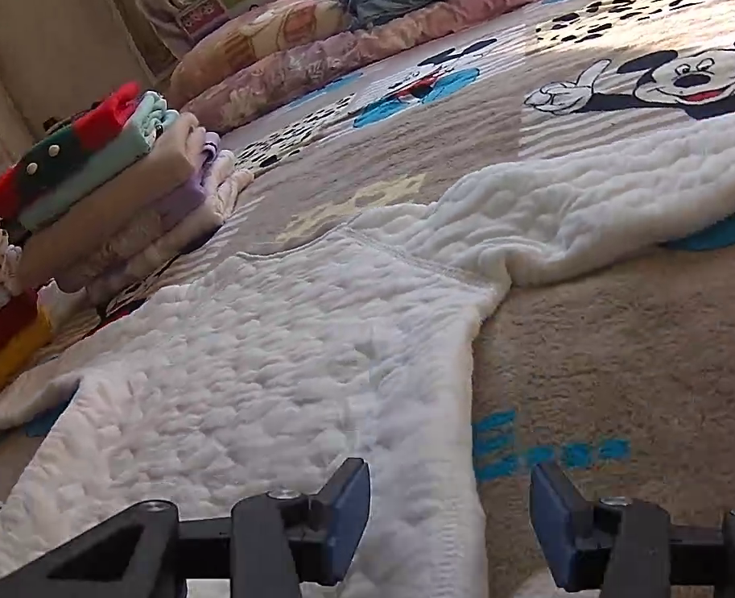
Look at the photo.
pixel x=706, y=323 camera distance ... 19 centimeters.
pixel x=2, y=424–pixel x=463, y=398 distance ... 47 centimeters.
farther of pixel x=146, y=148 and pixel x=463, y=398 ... Pixel x=146, y=148.
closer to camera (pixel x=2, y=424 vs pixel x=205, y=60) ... Pixel x=2, y=424.
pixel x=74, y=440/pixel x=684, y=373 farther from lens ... Pixel x=74, y=440.
